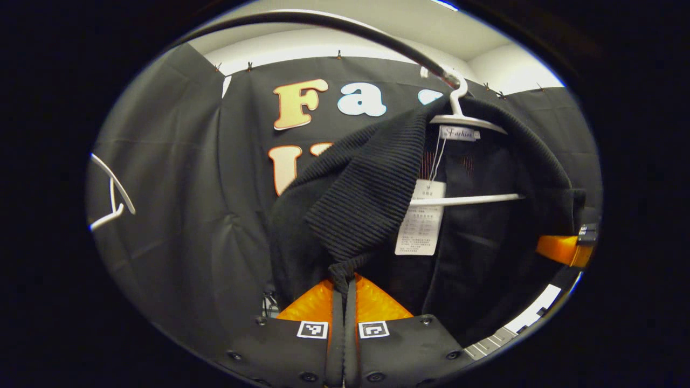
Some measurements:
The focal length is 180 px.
[INFO] depth order the point at [300, 142] vs the black knit garment at [366, 194] - farther: the point at [300, 142]
[INFO] depth at the point at [308, 104]: 68 centimeters
[INFO] the point at [391, 83] depth (from camera): 70 centimeters
[INFO] dist the point at [308, 104] to the black knit garment at [366, 194]: 76 centimeters
[INFO] nearer to lens (the point at [280, 75] / the point at [385, 206]): the point at [385, 206]
[INFO] estimated depth of the point at [296, 165]: 70 centimeters
[INFO] measured depth of the point at [414, 150]: 11 centimeters
